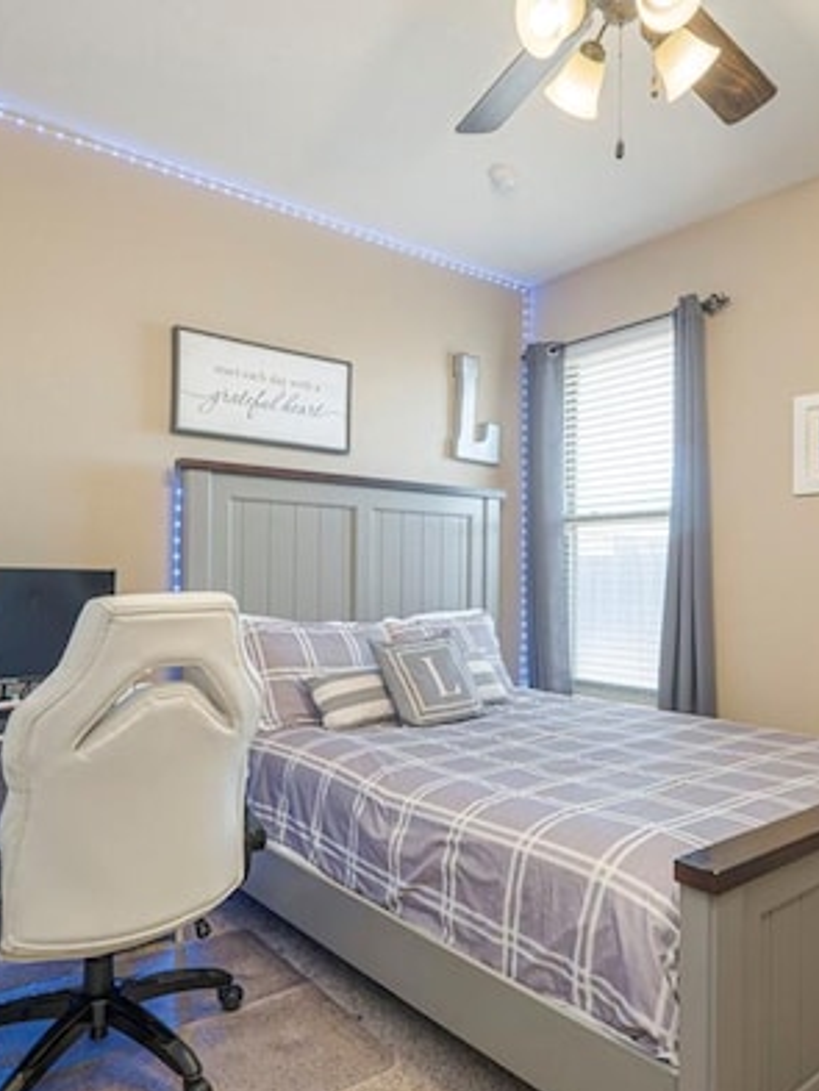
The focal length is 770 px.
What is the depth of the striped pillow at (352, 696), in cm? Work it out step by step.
Opposite edges: (310, 699), (390, 699)
Actual size ≈ 30.0 cm
Size in pixels = 390 − 310 = 80 px
Depth = focal length × actual size / size in pixels = 770 × 30.0 / 80 = 288.8 cm
